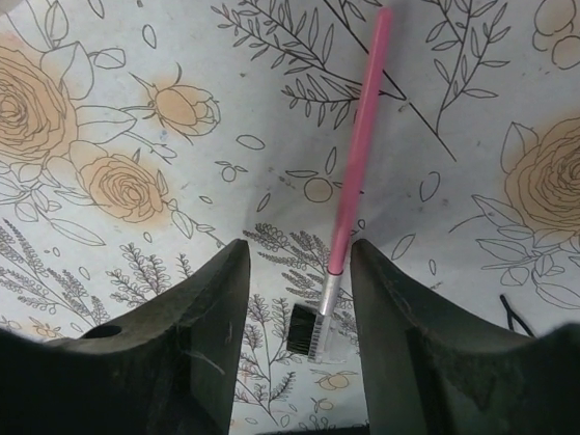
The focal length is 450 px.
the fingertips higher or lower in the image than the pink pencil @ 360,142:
lower
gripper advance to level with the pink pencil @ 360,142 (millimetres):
11
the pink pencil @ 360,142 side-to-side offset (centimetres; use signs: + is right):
2
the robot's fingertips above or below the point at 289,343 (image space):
above
